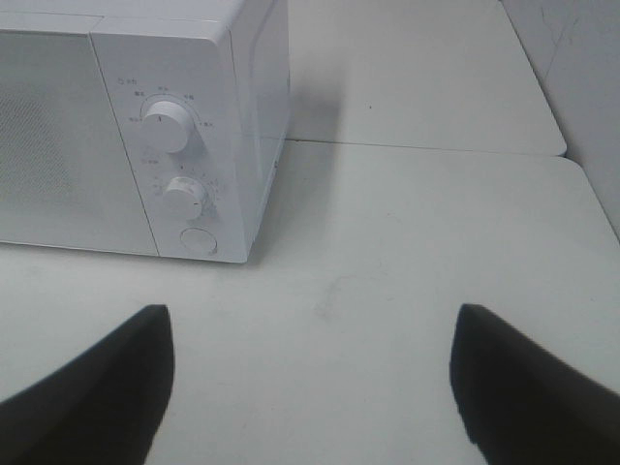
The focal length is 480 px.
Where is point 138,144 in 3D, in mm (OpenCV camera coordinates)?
(-143, -57, 404)

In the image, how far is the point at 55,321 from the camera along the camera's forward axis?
1.522 feet

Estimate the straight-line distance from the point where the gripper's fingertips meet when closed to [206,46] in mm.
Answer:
272

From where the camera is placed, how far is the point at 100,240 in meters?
0.497

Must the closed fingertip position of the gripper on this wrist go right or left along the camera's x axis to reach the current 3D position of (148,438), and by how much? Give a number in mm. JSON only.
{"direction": "left", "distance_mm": 36}

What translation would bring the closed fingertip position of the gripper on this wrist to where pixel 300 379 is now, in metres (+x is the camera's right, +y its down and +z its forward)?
(-0.008, 0.112, 0.299)

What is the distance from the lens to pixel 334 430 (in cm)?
38.7

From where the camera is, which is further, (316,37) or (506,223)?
(316,37)

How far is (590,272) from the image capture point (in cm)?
51.1

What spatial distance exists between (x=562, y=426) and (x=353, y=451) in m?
0.335

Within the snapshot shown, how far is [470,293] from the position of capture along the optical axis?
19.25 inches

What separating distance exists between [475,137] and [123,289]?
0.497 meters

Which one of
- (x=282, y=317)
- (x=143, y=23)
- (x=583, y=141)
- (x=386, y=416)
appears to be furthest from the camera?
(x=583, y=141)

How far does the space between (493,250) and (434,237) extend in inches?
2.51

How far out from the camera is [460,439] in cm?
38.3

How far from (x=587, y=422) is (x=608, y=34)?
2.208ft

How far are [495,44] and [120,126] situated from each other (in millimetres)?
745

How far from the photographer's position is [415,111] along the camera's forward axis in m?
0.732

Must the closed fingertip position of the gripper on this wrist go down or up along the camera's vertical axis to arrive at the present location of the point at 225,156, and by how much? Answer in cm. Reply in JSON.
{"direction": "up", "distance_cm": 7.9}

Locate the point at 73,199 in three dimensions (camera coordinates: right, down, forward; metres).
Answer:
(-0.224, -0.014, 0.459)

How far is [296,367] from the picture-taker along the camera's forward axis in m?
0.428

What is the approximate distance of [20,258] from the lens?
522 millimetres

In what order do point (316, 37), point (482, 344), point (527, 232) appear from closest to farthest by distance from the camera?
point (482, 344)
point (527, 232)
point (316, 37)

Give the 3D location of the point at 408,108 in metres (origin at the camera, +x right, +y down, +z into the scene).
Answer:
(0.149, -0.161, 0.739)

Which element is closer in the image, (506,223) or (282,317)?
(282,317)

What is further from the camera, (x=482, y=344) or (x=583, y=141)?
(x=583, y=141)

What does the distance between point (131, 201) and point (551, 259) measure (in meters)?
0.436
